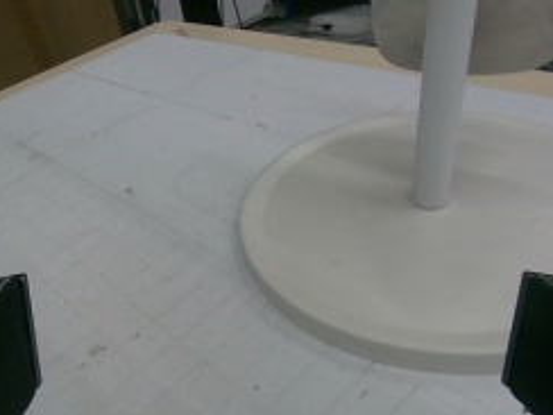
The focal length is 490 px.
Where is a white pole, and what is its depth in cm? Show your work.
Location: (449, 32)
Endpoints: (420, 100), (460, 106)
Apparent size = sqrt((460 - 420)**2 + (106 - 100)**2) = 40 px
Physical size ~ 1.8 cm
Distance from the camera = focal length * physical size / apparent size = 490 * 1.8 / 40 = 22.1 cm
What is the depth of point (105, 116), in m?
0.461
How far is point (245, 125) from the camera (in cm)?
39.4
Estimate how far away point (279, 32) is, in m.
2.596
